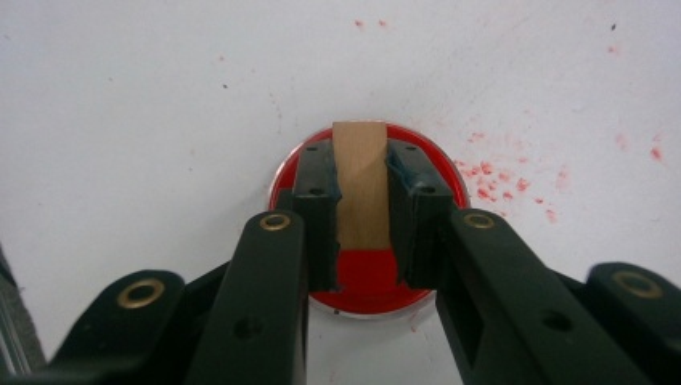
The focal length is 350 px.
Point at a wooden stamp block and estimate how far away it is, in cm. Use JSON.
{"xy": [358, 185], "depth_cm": 10.3}
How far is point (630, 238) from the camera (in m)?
0.140
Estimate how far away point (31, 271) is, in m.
0.151
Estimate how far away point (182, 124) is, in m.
0.166
